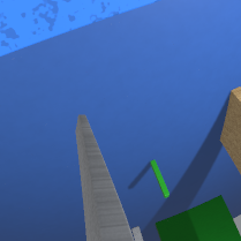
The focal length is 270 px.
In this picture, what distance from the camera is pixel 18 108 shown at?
109.0 centimetres

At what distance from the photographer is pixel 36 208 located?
5.854ft

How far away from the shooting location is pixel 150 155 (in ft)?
5.535

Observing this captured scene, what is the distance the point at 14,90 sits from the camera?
1.013 metres

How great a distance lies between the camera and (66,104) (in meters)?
1.158

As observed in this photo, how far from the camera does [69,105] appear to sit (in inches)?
46.04

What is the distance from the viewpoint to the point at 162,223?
107.91 inches

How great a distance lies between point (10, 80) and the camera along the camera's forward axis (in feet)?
3.191

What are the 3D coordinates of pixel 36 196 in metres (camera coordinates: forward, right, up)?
(1.663, -0.518, -0.503)

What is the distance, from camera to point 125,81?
117.5 centimetres
